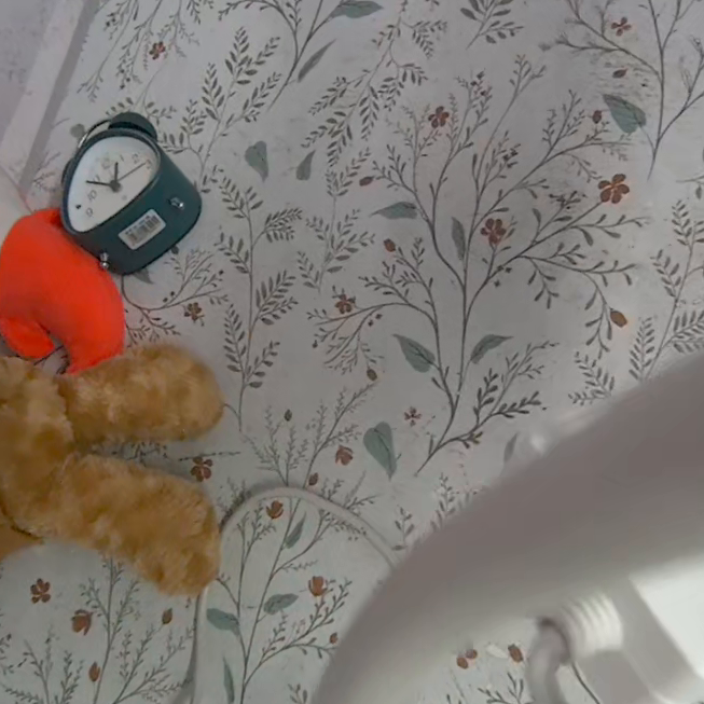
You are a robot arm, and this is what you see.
Edge to edge, how wide is the alarm clock (mm)? -> 86 mm
